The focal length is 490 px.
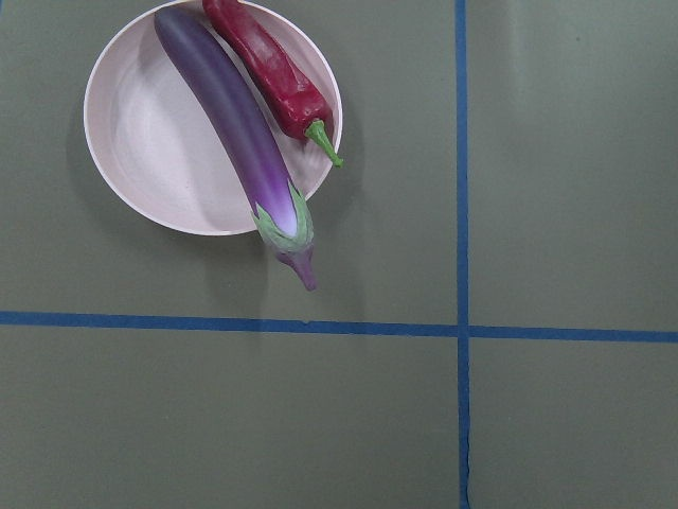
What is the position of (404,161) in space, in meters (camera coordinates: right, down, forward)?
(0.058, -0.084, 0.434)

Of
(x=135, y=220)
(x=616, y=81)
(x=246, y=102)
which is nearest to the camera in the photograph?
(x=246, y=102)

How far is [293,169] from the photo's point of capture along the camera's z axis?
0.41 meters

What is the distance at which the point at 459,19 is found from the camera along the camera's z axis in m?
0.46

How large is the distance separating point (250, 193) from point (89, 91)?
5.92 inches

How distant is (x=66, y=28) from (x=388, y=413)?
1.371 ft

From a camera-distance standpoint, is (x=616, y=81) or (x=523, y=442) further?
(x=616, y=81)

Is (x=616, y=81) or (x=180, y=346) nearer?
(x=180, y=346)

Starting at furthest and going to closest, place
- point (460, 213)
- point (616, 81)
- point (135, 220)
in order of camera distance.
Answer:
point (616, 81) → point (460, 213) → point (135, 220)

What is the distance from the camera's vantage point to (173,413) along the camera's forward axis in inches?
14.98

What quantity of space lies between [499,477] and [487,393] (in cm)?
6.8

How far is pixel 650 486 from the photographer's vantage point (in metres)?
0.42

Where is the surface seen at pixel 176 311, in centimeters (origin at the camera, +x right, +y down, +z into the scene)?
(-12.9, 4.3, 39.1)

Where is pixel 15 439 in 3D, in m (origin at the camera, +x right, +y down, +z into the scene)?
(-0.240, 0.136, 0.363)

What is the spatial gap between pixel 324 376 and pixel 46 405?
212 millimetres

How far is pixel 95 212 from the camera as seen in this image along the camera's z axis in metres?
0.39

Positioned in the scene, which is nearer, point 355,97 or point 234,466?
point 234,466

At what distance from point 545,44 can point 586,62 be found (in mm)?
44

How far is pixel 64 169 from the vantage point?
394 millimetres

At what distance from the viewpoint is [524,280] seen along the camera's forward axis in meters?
0.43

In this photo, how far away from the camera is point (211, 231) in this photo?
1.227 ft

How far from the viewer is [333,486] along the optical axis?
38.9cm

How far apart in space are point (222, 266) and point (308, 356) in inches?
3.99
